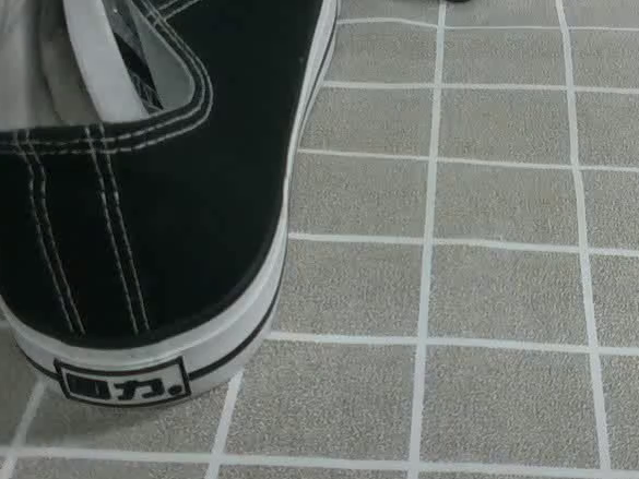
Input: Estimate the camera's range to point (316, 213). Measure in centimetres.
Output: 34.6
Input: Work out how far point (179, 339) is from the camera's viewpoint. Measure in centimetres.
Output: 26.3
Input: Determine whether point (97, 165) is positioned at a distance of less than 50 cm from the camera.
Output: Yes.
Input: Estimate how far point (482, 234) lies from point (181, 464) in the physical scene. Measure in centimetres.
Output: 12.4
Input: What depth does the camera see point (49, 226) at, in centimetres?
Output: 24.2
Input: Who's closer to the camera, point (482, 234) or point (221, 418)?
Output: point (221, 418)
